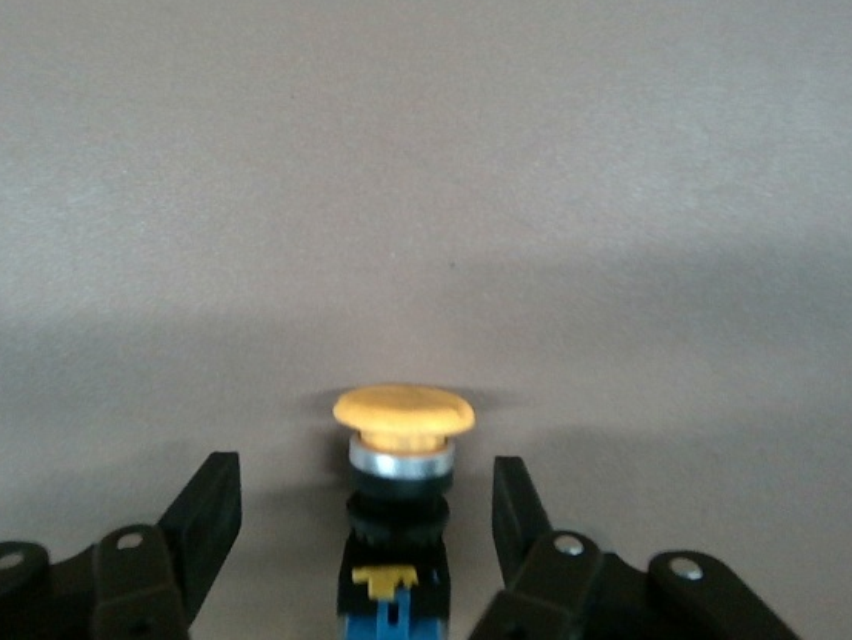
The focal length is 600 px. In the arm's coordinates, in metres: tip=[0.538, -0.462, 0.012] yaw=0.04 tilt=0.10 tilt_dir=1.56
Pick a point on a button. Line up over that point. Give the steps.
Button: pixel (403, 473)
Where the gripper would land: (365, 502)
Offset right in the image ≈ 0.011 m
Offset up in the image ≈ 0.012 m
Image right, in the arm's axes = (cos(yaw), sin(yaw)) = (cos(0.04), sin(0.04)) = (0.999, 0.040)
Image up, in the arm's axes = (-sin(yaw), cos(yaw)) = (-0.040, 0.999)
Move = offset right · image right + offset up · image up = 0.011 · (0.999, 0.040) + 0.012 · (-0.040, 0.999) = (0.011, 0.012) m
Goal = tip + move = (0.538, -0.462) + (0.011, 0.012) = (0.549, -0.450) m
Length of the move = √(0.011² + 0.012²) = 0.016 m
Lined up to begin with (within 0.02 m)? 0.016 < 0.02, so yes
